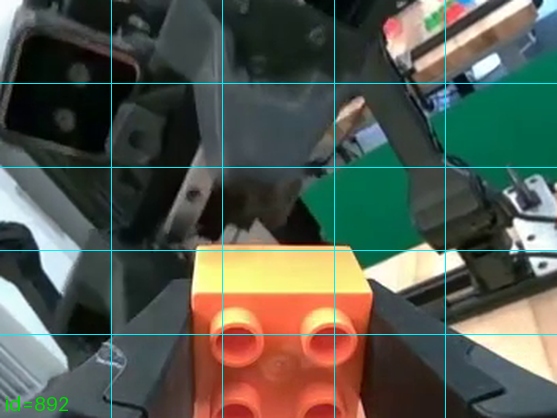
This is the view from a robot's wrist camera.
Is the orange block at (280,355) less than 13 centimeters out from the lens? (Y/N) Y
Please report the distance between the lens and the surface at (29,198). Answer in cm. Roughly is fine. 447 centimeters
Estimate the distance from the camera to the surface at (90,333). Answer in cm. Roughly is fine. 20 centimeters
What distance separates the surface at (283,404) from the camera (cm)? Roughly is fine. 10 centimeters
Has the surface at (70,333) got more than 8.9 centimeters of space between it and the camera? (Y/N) Y
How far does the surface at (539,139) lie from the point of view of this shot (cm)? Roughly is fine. 146 centimeters
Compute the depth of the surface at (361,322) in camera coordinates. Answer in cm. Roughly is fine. 9 centimeters
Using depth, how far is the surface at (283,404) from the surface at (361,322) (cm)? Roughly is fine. 2 centimeters
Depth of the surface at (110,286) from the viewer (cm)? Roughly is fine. 17 centimeters
